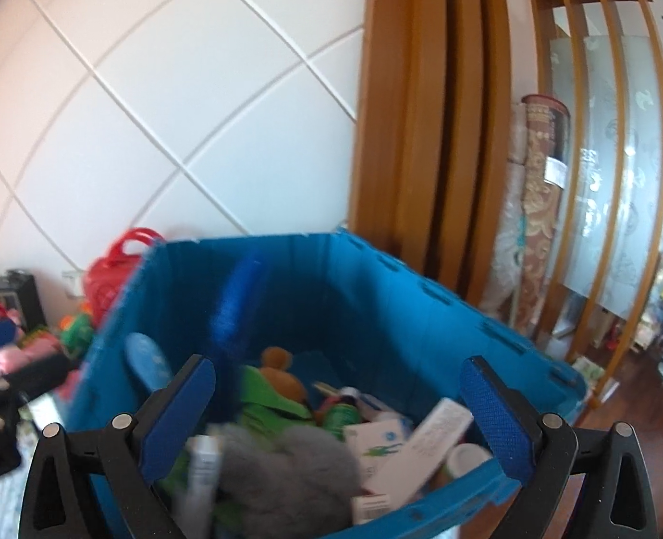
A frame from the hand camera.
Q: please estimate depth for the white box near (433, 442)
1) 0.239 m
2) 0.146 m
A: 1)
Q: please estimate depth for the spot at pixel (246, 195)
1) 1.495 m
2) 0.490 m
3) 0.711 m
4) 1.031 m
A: 3)
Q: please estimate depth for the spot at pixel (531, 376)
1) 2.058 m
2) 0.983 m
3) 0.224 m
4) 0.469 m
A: 3)
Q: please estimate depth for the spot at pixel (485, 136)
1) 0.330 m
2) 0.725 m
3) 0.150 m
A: 2)
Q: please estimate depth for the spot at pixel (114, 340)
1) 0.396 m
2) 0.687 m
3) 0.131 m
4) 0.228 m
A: 4)
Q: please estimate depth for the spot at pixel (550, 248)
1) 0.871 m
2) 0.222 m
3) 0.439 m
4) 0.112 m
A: 1)
